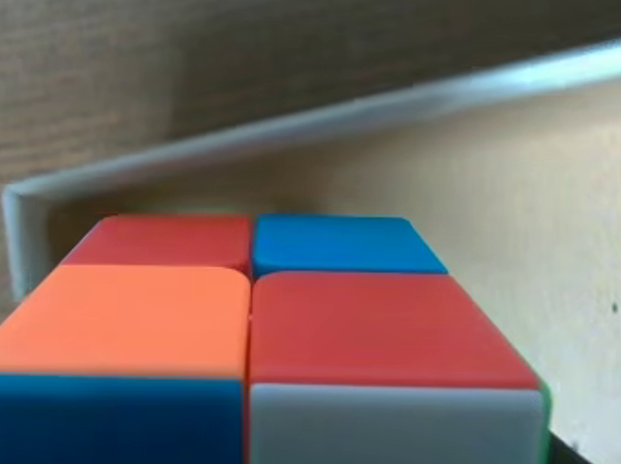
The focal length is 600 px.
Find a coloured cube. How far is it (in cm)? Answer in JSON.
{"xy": [336, 243], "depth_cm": 8.5}
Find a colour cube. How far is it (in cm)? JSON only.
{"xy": [373, 394], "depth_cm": 5.4}
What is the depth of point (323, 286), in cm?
7.1
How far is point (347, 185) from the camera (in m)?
0.183
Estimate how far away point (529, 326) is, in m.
0.172
